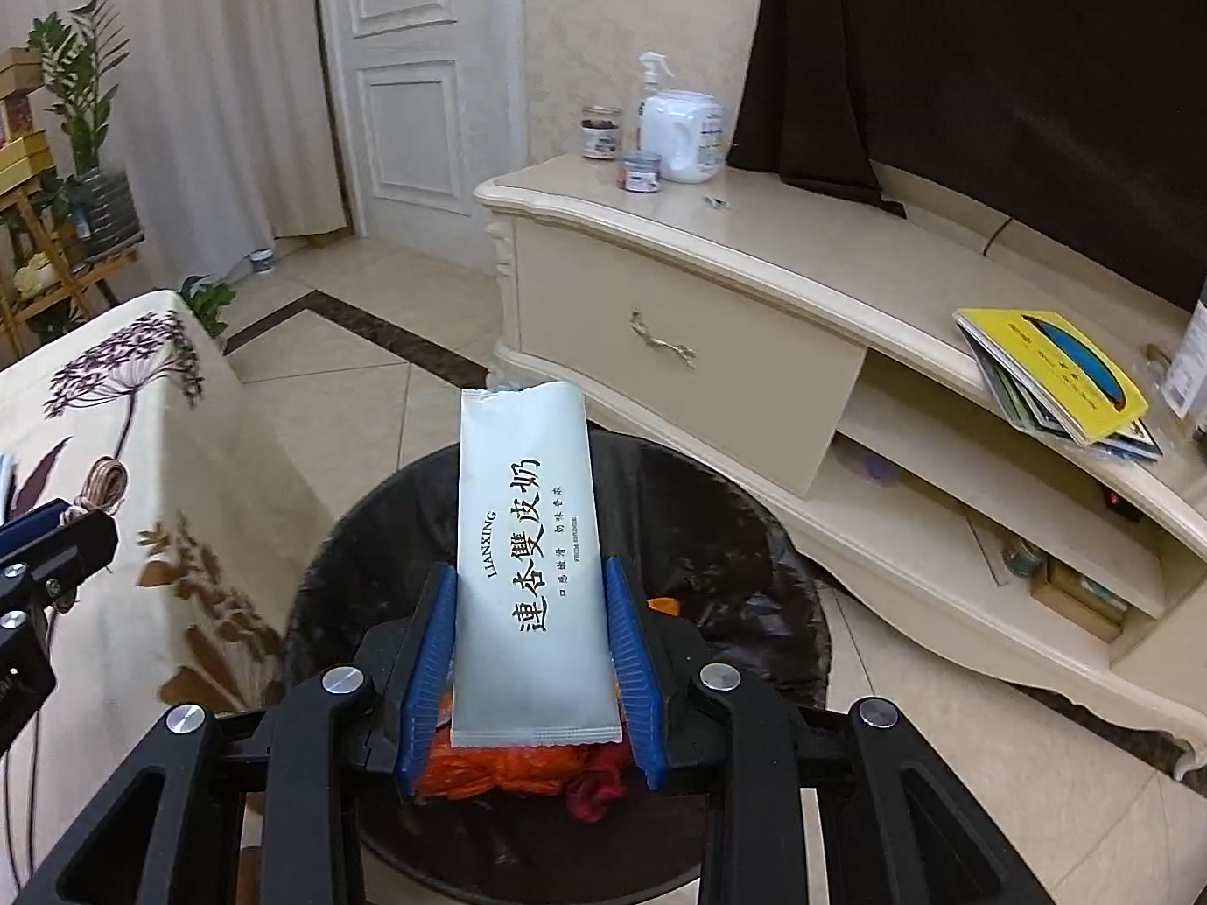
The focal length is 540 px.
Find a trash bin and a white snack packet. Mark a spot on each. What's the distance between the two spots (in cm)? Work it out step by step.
Trash bin: at (699, 542), depth ≈ 32.2 cm
White snack packet: at (534, 676), depth ≈ 10.5 cm
Offset in the image plane ≈ 10.6 cm
Depth offset = 32.2 - 10.5 = 21.7 cm
Straight-line distance = sqrt(offset in the image plane^2 + depth offset^2) = sqrt(10.6^2 + 21.7^2) = 24.2 cm
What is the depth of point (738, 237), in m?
0.645
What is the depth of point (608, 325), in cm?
85.4
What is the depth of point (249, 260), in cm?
183.7
